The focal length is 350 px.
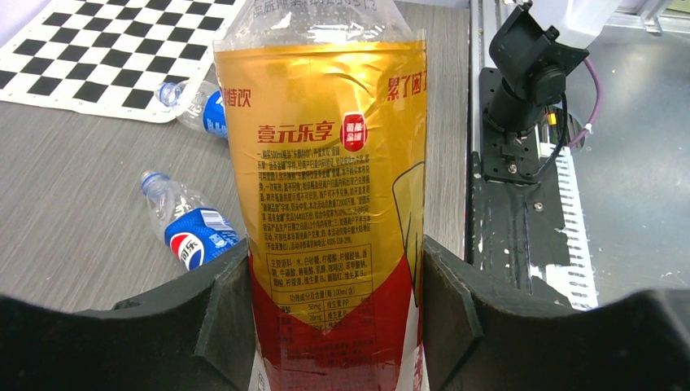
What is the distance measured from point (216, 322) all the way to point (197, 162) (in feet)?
1.318

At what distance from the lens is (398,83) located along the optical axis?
88 millimetres

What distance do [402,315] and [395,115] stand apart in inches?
2.43

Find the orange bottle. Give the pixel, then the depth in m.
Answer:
(319, 163), 0.088 m

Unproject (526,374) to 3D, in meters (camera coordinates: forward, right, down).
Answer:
(0.058, 0.030, 0.030)

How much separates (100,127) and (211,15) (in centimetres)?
27.2

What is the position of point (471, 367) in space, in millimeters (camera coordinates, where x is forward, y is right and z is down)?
(77, 28, 38)

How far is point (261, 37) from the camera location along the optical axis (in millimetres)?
84

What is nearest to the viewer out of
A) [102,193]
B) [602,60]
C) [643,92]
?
[102,193]

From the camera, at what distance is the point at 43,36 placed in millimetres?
570

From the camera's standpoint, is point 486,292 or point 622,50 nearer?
point 486,292

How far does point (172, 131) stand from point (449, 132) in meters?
0.377

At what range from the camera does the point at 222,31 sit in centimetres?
57.9

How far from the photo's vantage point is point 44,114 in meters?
0.488

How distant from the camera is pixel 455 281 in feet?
0.298

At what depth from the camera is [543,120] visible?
48.8 centimetres

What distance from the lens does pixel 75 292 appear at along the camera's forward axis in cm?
36.5

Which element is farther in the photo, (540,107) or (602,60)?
(602,60)
